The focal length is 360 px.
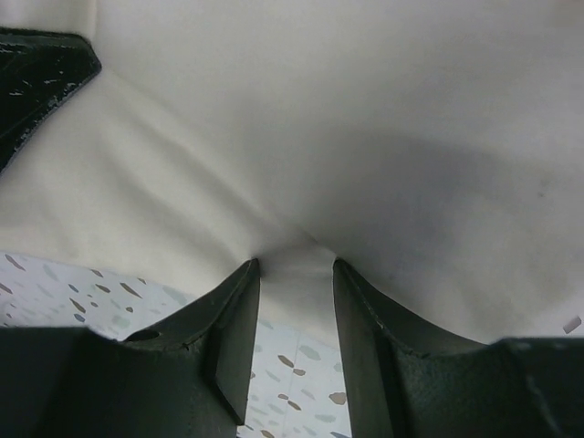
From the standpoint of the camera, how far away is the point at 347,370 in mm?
113

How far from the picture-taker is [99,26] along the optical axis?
111mm

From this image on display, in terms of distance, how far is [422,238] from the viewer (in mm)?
123

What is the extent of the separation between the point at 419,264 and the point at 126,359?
0.109 m

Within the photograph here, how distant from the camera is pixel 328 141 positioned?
0.111 m

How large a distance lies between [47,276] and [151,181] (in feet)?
0.692

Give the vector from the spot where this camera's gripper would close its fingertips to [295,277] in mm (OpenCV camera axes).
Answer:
(0, 6, 12)

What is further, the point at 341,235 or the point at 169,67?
the point at 341,235

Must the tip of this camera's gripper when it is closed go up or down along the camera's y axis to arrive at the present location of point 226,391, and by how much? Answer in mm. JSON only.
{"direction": "down", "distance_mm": 22}

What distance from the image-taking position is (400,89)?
0.308 ft

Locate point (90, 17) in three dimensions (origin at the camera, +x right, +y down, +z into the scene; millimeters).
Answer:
(-65, -64, 110)

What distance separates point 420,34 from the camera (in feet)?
0.276

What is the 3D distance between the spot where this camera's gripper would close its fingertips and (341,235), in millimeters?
26

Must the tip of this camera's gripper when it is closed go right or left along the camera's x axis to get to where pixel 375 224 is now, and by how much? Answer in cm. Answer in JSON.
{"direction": "right", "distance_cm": 2.8}

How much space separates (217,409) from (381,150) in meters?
0.081

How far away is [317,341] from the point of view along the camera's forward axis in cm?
20.6

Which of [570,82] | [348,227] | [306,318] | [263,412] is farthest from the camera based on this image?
[263,412]

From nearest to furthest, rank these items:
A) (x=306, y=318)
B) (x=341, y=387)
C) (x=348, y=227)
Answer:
(x=348, y=227) → (x=306, y=318) → (x=341, y=387)

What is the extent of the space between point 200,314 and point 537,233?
0.102m

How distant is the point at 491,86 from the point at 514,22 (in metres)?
0.014

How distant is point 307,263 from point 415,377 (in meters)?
0.103

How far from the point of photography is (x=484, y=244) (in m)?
0.117

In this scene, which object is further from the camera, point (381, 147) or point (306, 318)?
point (306, 318)

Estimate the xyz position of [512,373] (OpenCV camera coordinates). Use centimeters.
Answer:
(1.9, 1.4, 3.2)

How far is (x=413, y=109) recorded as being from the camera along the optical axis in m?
0.096

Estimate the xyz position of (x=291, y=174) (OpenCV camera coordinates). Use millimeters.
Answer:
(-3, -17, 124)

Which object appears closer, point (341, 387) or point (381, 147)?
point (381, 147)
